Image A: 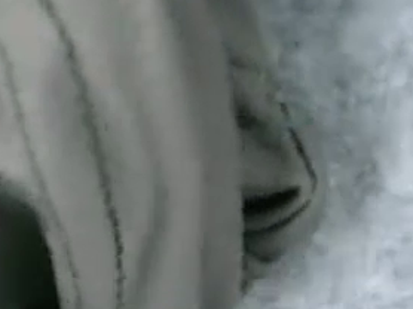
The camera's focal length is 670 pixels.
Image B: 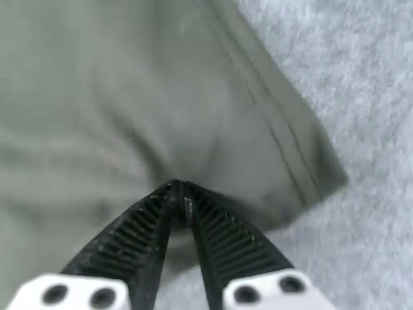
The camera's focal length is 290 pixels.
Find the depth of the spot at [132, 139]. ~5 inches
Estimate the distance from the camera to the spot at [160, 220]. ~4 inches
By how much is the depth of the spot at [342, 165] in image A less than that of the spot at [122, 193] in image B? 1 inch
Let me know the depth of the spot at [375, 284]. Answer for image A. ~5 inches
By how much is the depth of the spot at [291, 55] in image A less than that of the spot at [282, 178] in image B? 1 inch
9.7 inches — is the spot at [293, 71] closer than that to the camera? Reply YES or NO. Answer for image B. YES
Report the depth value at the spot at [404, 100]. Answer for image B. ~5 inches
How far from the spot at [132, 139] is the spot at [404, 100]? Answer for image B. ~5 inches
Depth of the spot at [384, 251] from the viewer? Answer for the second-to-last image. ~5 inches
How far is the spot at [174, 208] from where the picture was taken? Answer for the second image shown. ~5 inches
